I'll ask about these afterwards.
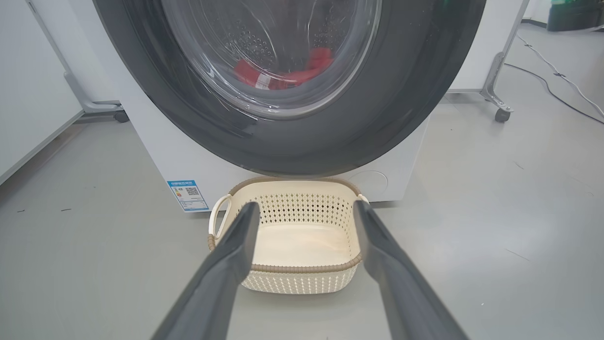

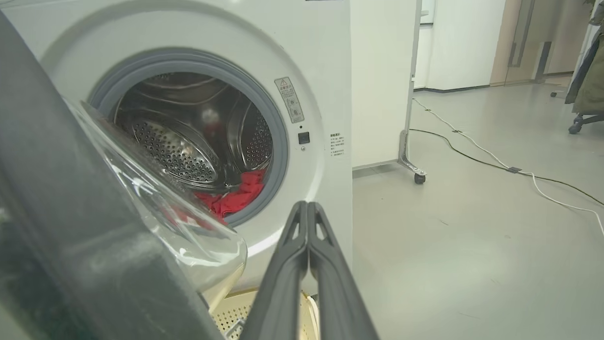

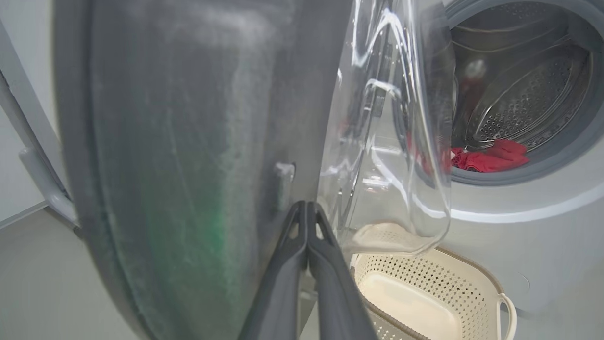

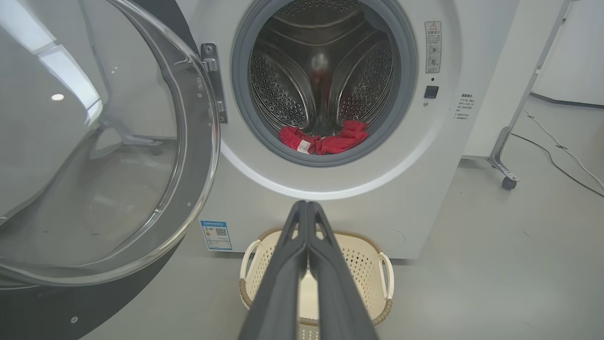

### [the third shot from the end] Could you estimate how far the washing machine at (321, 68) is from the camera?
About 39.2 cm

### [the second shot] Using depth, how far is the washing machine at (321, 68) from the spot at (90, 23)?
About 31.5 cm

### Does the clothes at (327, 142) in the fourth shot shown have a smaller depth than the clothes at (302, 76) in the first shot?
No

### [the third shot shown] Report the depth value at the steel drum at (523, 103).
About 40.8 cm

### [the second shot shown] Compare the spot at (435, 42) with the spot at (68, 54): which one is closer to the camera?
The spot at (68, 54)

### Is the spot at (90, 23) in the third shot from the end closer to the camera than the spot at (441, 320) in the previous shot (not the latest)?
Yes

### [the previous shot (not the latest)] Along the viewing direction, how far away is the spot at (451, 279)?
About 51.8 cm

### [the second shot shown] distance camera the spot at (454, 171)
About 123.6 cm

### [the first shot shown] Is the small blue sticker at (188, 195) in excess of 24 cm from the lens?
Yes

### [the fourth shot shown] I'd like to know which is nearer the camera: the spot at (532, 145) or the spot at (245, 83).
The spot at (245, 83)

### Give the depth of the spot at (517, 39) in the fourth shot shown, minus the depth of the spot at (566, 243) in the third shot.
43.8 cm

